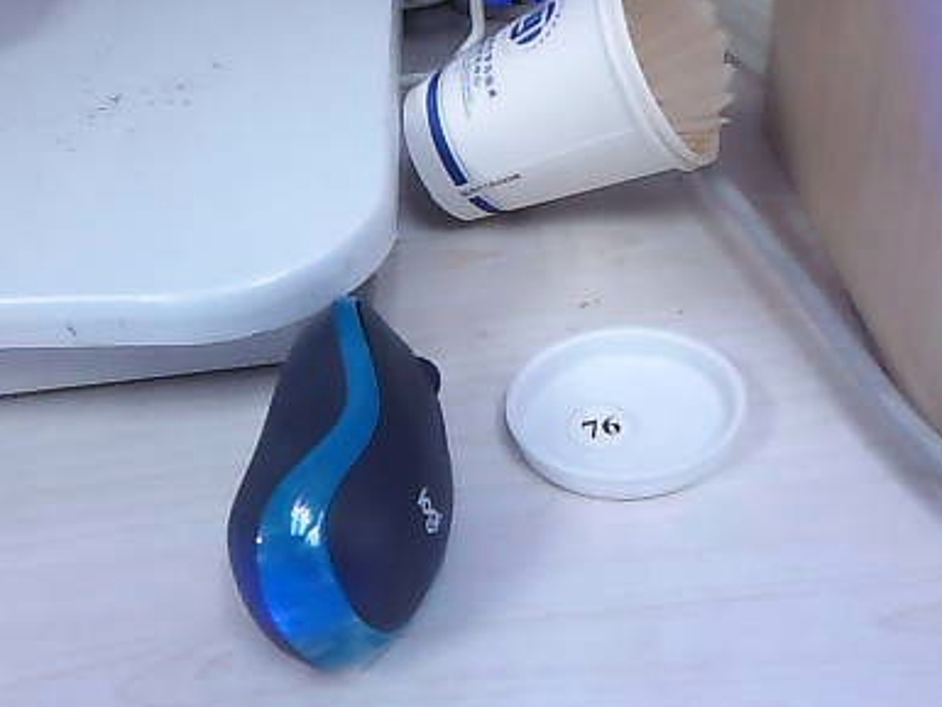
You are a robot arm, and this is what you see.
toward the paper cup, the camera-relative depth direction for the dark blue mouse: farther
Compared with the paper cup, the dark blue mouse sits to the left in the photo.
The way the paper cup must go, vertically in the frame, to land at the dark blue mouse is down.
